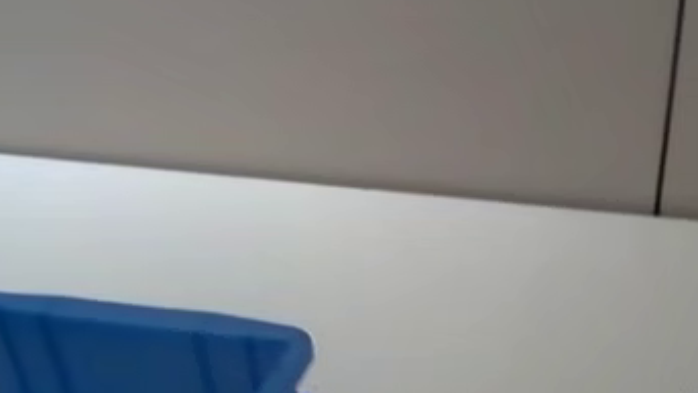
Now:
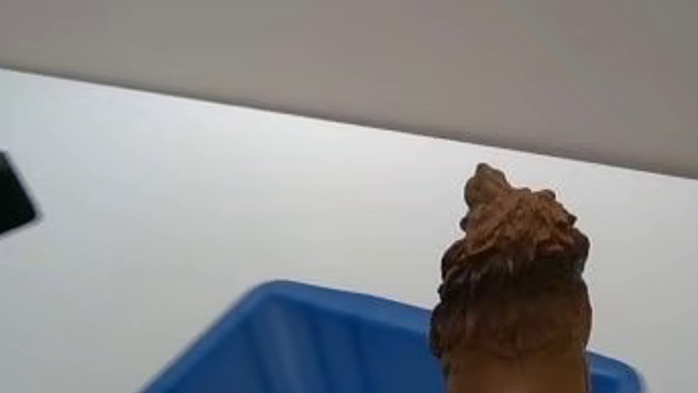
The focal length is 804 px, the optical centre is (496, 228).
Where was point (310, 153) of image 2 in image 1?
[21, 187]
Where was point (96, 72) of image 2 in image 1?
out of view
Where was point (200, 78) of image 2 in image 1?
out of view
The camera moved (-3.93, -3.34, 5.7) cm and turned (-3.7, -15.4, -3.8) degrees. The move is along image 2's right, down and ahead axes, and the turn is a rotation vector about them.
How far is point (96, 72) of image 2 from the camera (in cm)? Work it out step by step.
In image 1: out of view, so can't triangulate
Estimated depth: about 76.2 cm
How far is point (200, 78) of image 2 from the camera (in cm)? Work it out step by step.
In image 1: out of view, so can't triangulate
Estimated depth: about 70.1 cm
